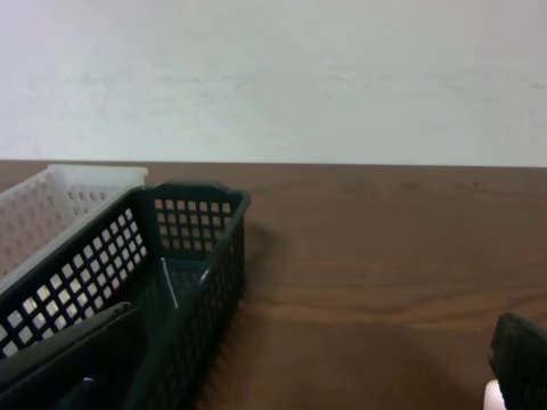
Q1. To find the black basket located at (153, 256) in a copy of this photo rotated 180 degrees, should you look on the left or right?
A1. right

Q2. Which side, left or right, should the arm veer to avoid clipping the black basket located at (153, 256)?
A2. right

